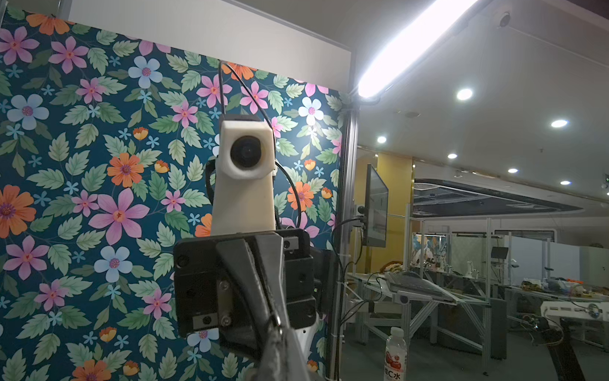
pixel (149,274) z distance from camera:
63 cm
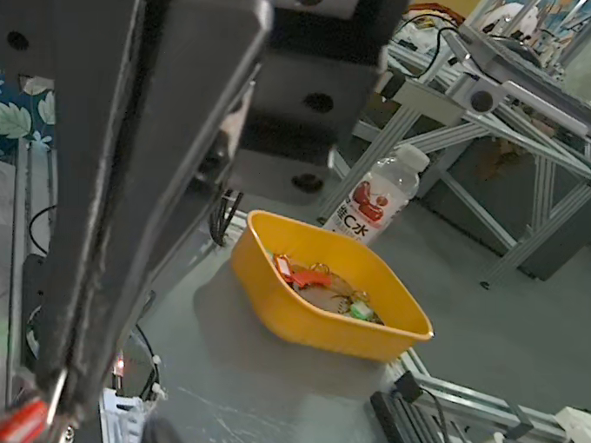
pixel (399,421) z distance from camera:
77 cm
